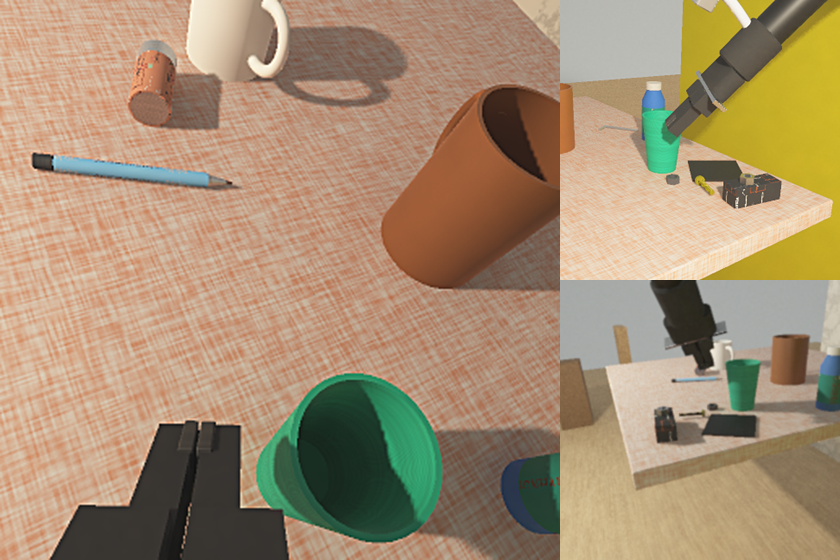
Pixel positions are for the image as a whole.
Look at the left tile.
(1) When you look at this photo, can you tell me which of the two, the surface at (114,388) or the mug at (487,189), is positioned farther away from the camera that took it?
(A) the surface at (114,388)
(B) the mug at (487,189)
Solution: B
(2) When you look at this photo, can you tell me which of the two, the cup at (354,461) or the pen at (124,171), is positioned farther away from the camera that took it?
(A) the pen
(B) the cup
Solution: A
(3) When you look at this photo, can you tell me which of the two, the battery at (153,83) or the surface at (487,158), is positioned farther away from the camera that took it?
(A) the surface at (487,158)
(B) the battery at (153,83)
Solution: B
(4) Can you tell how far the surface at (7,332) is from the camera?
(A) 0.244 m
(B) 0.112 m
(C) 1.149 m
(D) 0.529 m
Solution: A
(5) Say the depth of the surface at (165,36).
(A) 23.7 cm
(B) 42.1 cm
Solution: B
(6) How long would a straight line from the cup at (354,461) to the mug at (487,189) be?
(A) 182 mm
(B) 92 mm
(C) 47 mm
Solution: A
